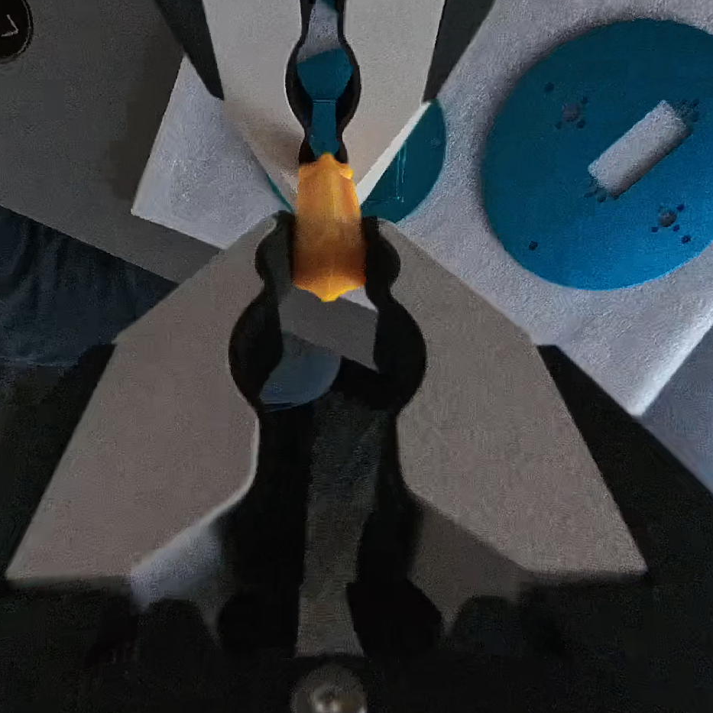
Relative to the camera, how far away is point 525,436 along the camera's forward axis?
0.082 m

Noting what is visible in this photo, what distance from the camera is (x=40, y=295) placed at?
0.431 m

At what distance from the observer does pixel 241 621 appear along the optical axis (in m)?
0.630

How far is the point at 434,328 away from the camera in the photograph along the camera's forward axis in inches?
3.88

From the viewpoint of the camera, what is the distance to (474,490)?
76mm

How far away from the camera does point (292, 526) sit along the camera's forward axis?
0.743 m

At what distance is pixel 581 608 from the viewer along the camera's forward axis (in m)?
0.066

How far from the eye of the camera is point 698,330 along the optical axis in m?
0.311

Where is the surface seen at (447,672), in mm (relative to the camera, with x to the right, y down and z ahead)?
(8, 26, 57)

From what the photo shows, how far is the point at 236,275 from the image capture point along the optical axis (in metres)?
0.109
